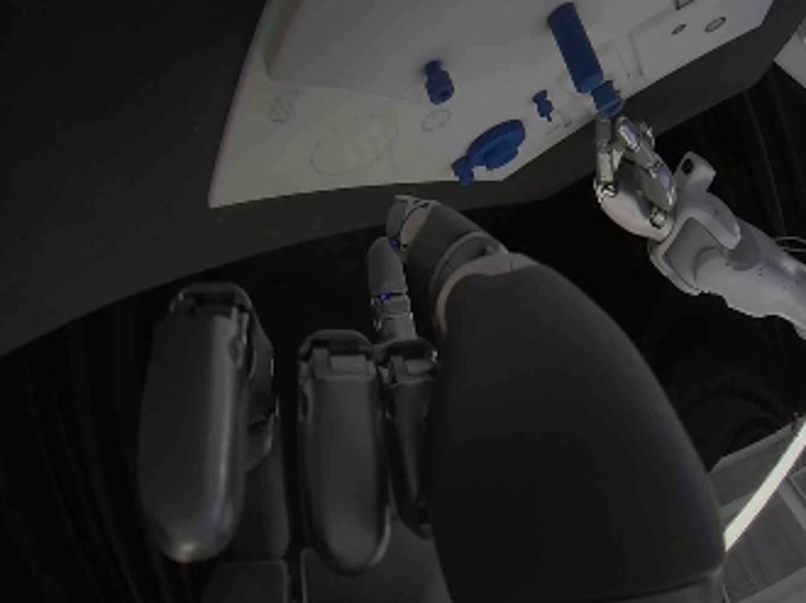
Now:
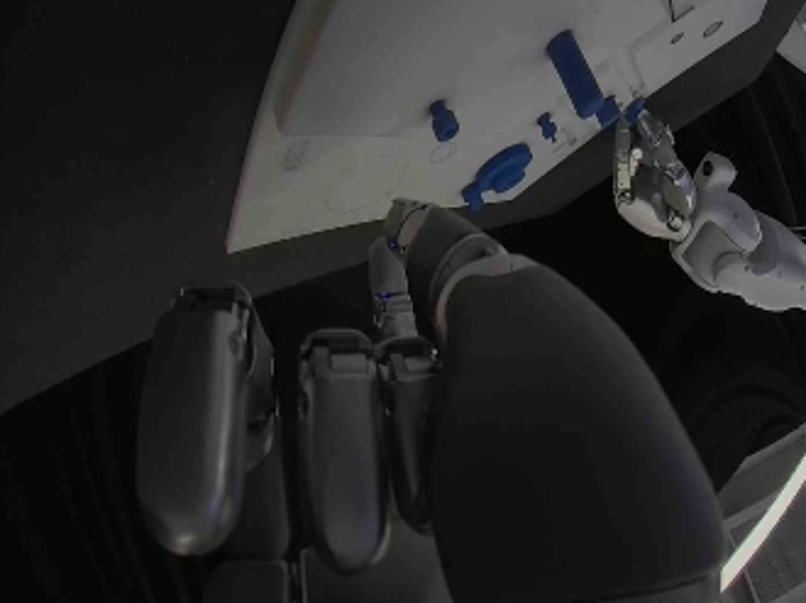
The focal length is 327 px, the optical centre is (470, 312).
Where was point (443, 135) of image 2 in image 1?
[436, 97]
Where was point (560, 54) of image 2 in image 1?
[561, 27]
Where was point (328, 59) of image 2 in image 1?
[323, 3]
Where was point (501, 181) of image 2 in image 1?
[493, 158]
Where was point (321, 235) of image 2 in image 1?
[306, 197]
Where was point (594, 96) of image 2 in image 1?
[594, 71]
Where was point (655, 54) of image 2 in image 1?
[656, 43]
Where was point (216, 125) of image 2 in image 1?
[203, 69]
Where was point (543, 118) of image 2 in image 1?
[539, 95]
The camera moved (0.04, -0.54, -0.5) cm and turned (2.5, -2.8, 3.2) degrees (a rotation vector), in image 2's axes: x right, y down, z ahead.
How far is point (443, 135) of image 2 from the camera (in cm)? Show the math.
Match in image 1: (436, 97)
Lens distortion: too large to triangulate
Depth ≈ 15.4 cm
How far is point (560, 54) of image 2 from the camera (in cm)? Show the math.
Match in image 1: (561, 27)
Lens distortion: too large to triangulate
Depth ≈ 14.6 cm
